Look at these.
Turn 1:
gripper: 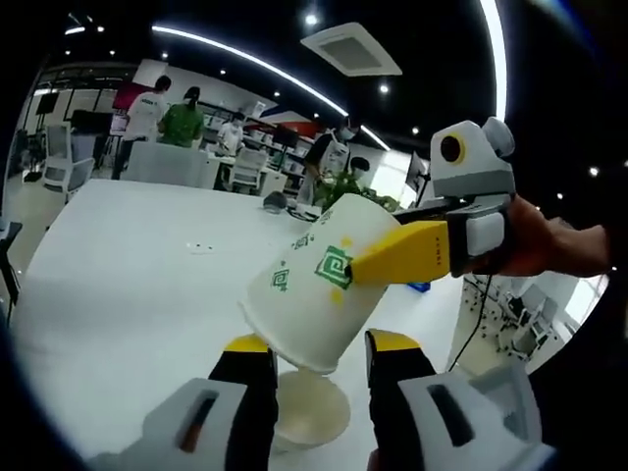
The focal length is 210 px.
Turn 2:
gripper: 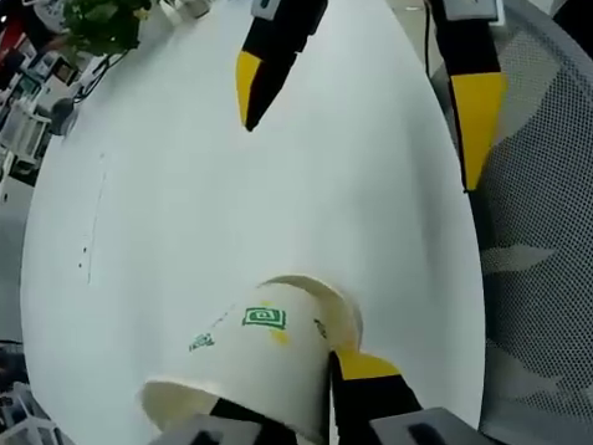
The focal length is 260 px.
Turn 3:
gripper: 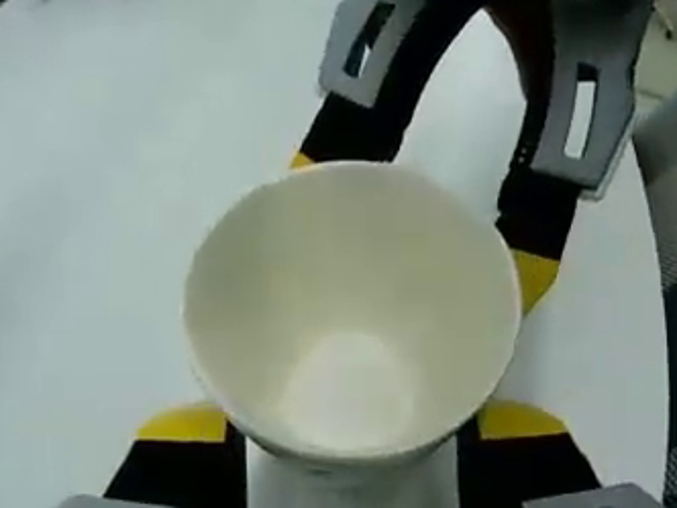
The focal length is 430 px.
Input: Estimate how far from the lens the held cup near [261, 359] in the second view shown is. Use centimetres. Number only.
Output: 7.1
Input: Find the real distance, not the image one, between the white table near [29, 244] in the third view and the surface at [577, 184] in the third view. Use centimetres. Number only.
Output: 33.0
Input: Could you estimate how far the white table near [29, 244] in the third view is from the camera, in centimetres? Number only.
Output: 25.8
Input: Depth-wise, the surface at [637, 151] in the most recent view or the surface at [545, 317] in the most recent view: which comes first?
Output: surface at [545, 317] in the most recent view
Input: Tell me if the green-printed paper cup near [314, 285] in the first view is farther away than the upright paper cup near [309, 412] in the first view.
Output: No
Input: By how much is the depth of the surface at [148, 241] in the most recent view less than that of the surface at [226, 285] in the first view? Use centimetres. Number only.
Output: 14.3
